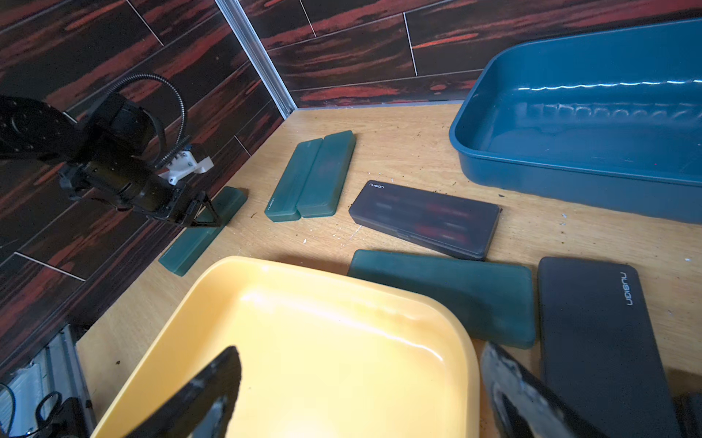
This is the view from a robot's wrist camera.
In camera coordinates, the surface at 214,418 has a depth of 0.08 m.
The actual distance between the surface at 156,381 and the surface at 642,22 is close to 0.75 m.
The scene depth at the surface at 521,250 is 0.28 m.
Of the surface at 249,419 and the surface at 162,294, the one sitting further away is the surface at 162,294.
The surface at 349,23 has a depth from the camera of 0.51 m.
The camera is separated from the surface at 156,381 by 0.31 m.
In camera coordinates, the surface at 642,22 has a depth of 0.31 m.
